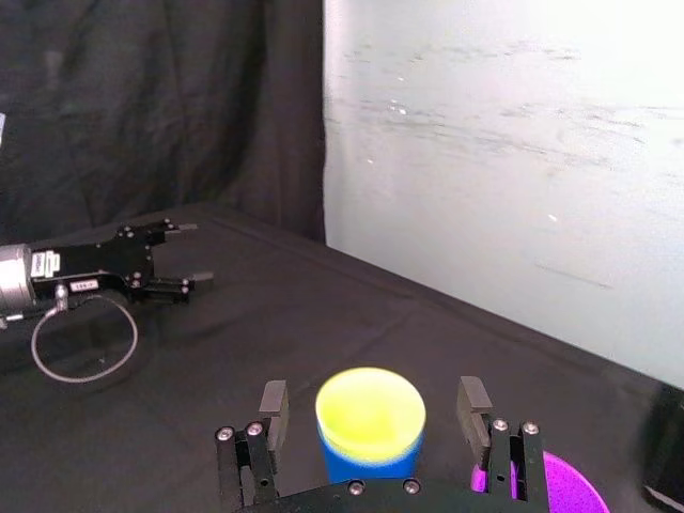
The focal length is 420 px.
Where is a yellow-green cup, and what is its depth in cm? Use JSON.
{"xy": [369, 410], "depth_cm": 25.7}
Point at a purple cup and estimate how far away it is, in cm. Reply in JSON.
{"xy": [559, 488], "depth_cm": 22.8}
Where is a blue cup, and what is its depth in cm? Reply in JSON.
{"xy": [362, 468], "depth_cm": 22.7}
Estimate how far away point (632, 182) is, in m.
0.579
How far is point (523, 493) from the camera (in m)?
0.136
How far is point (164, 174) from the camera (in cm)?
81.4
